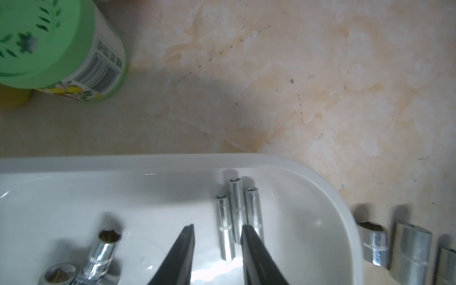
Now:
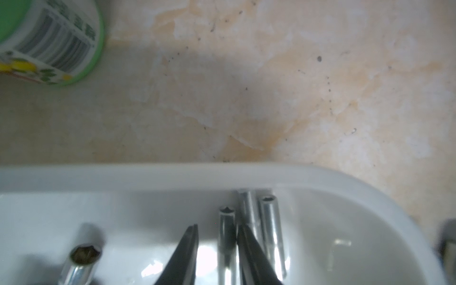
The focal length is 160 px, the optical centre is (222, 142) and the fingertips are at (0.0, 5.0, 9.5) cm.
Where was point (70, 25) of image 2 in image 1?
[108, 60]
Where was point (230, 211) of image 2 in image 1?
[223, 196]
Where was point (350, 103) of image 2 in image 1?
[316, 114]
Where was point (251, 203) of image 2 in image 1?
[239, 192]
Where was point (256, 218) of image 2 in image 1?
[242, 204]
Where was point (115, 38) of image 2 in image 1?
[135, 65]
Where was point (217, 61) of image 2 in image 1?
[214, 83]
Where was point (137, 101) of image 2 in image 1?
[151, 114]
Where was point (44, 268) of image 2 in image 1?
[71, 250]
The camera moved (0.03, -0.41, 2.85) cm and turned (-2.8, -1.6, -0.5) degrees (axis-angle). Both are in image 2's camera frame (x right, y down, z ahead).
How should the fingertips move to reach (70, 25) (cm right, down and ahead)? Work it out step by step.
Same point in image 1: (108, 60)
Lens distortion: small
Corrected for the turn = (108, 60) rotated by (2.8, 1.6, 0.5) degrees = (112, 51)
Parallax in x = 112 - 70 = 42 px
Pixels from centre = 112 - 222 = -110 px
Depth = (focal length * move right - pixels from centre * move ahead) / parallax = (160 * 0.03 - (-110) * 2.85) / 42 = (4.8 - (-313.5)) / 42 = 318.3 / 42 = 7.6 cm
Right of the camera: about -7.3 cm
Down from the camera: about -5.2 cm
Offset = (right, down, depth) - fingertips = (-7.3, -5.2, 7.6) - (0.0, 5.0, 9.5) = (-7.3, -10.2, -1.9) cm
Would the fingertips close on that exact spot? no
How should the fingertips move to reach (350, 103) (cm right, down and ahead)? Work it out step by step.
Same point in image 1: (316, 114)
Lens distortion: small
Corrected for the turn = (316, 114) rotated by (2.8, 1.6, 0.5) degrees = (323, 106)
Parallax in x = 323 - 350 = -27 px
Pixels from centre = 323 - 222 = 101 px
Depth = (focal length * move right - pixels from centre * move ahead) / parallax = (160 * 0.03 - 101 * 2.85) / (-27) = (4.8 - 287.85) / (-27) = -283.05 / (-27) = 10.5 cm
Right of the camera: about 8.4 cm
Down from the camera: about -2.4 cm
Offset = (right, down, depth) - fingertips = (8.4, -2.4, 10.5) - (0.0, 5.0, 9.5) = (8.4, -7.4, 1.0) cm
Would the fingertips close on that exact spot? no
